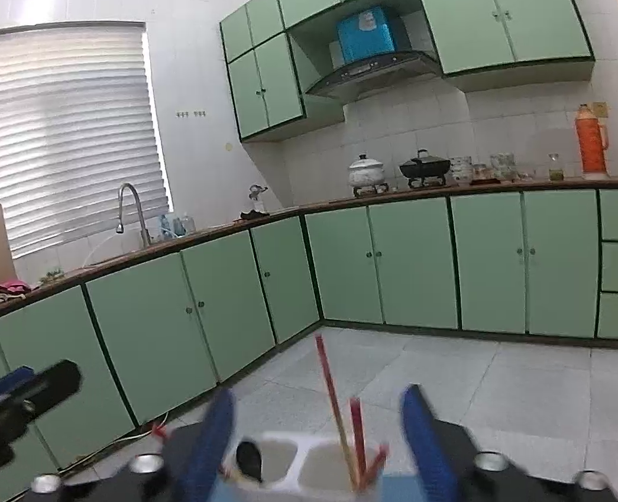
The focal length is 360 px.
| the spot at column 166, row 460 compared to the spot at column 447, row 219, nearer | The spot at column 166, row 460. |
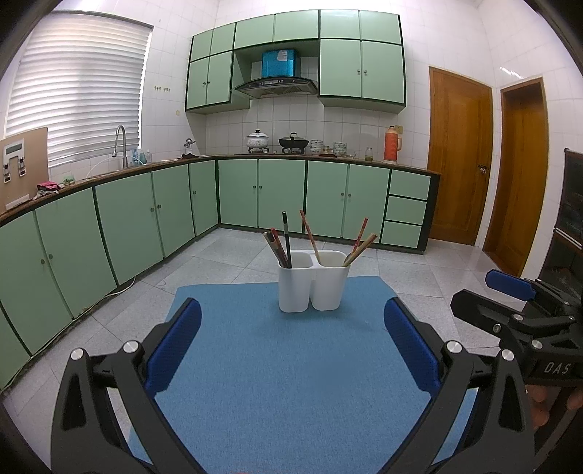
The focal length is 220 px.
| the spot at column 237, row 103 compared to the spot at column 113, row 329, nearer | The spot at column 113, row 329. |
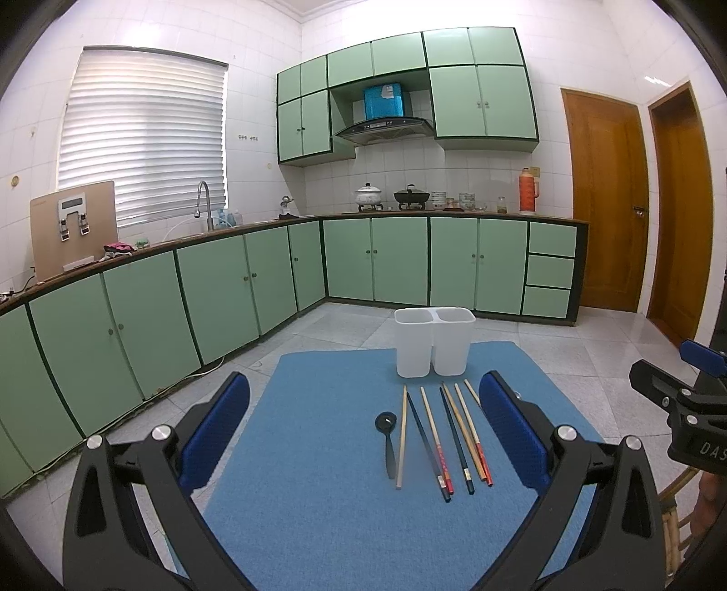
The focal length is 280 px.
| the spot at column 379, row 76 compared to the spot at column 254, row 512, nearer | The spot at column 254, row 512. |
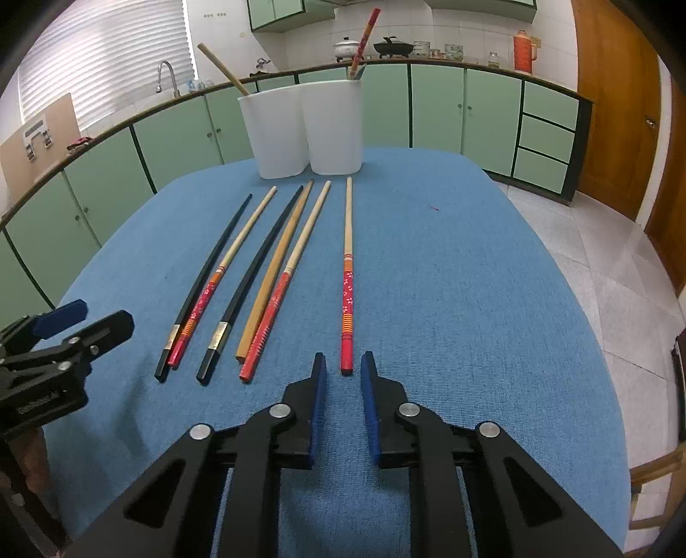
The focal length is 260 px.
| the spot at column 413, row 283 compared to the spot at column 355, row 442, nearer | The spot at column 355, row 442. |
